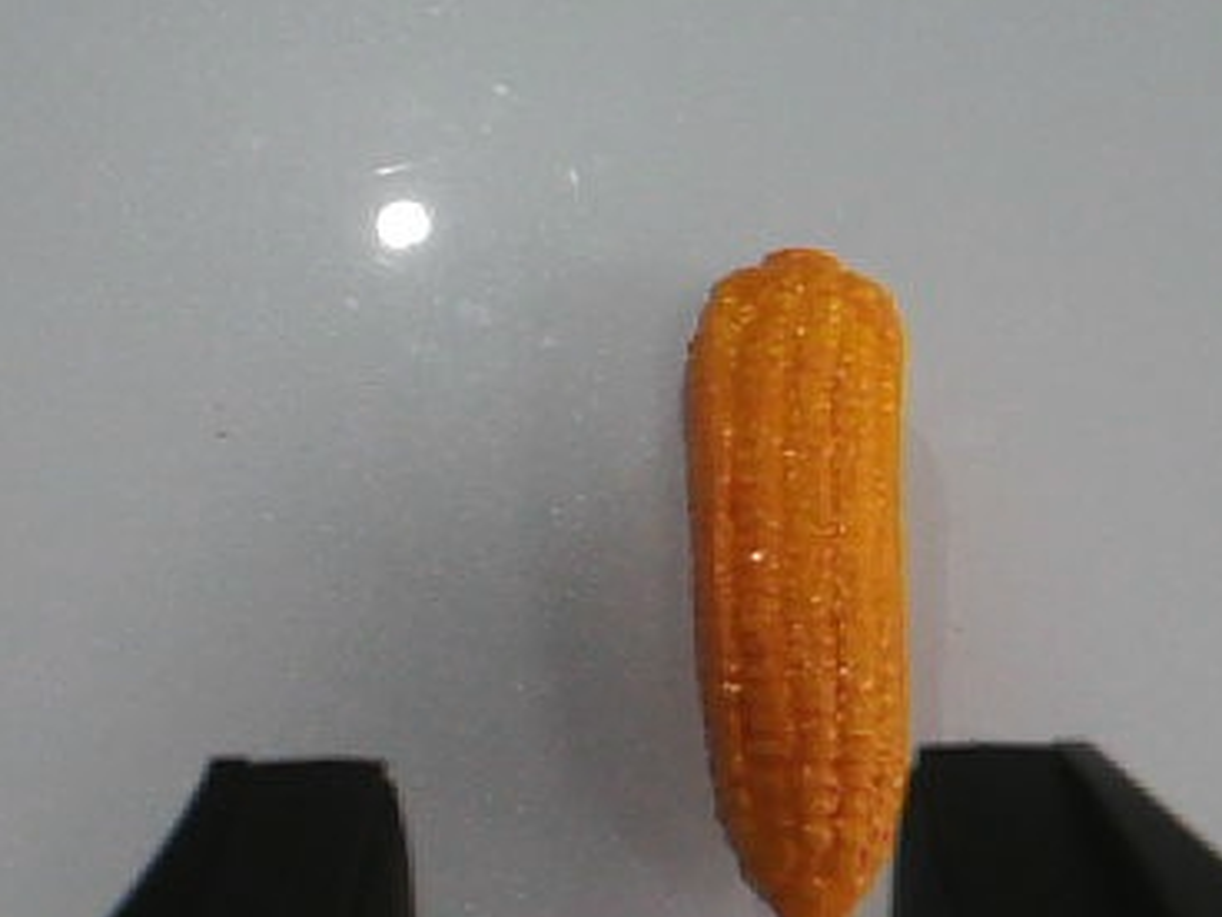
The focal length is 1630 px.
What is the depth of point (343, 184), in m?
0.402
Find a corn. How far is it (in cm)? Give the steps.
Position in the image: (798, 350)
Opposite edges: (695, 596), (901, 592)
Size in the image = √((901 − 695)² + (596 − 592)²) = 206 px
True size ≈ 4.0 cm
Depth = focal length × true size / size in the image = 1630 × 4.0 / 206 = 31.7 cm
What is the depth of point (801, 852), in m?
0.302
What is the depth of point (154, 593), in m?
0.364
